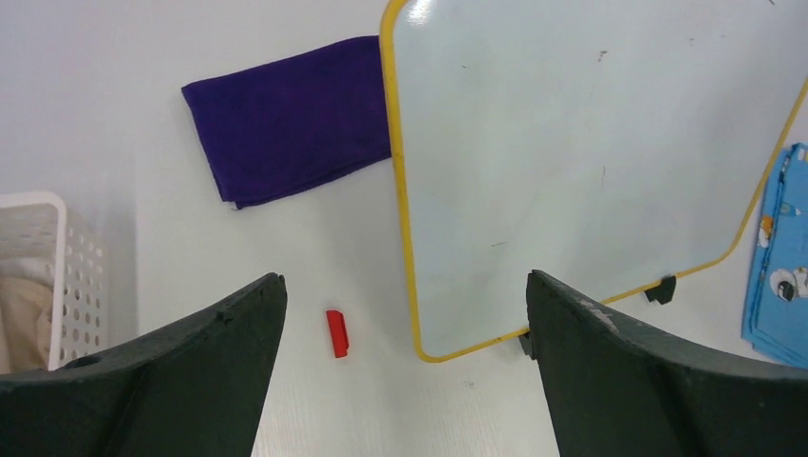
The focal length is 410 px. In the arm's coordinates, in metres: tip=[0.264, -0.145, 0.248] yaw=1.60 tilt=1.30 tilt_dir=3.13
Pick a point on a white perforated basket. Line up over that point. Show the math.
White perforated basket: pixel (46, 233)
Going straight down, the gripper lands at: (371, 358)
Error right in the image ≈ -0.259 m
Error up in the image ≈ 0.086 m
Image right, in the arm's axes = (cos(yaw), sin(yaw)) = (cos(1.60), sin(1.60)) = (-0.029, 1.000)
Image up, in the arm's axes = (-sin(yaw), cos(yaw)) = (-1.000, -0.029)
Move = error right × image right + error up × image up = -0.259 × (-0.029, 1.000) + 0.086 × (-1.000, -0.029) = (-0.078, -0.261) m
New position = tip + move = (0.264, -0.145) + (-0.078, -0.261) = (0.186, -0.406) m
Distance to move = √((-0.078)² + (-0.261)²) = 0.272 m
Already lined up (within 0.02 m)? 0.272 ≥ 0.02, so no
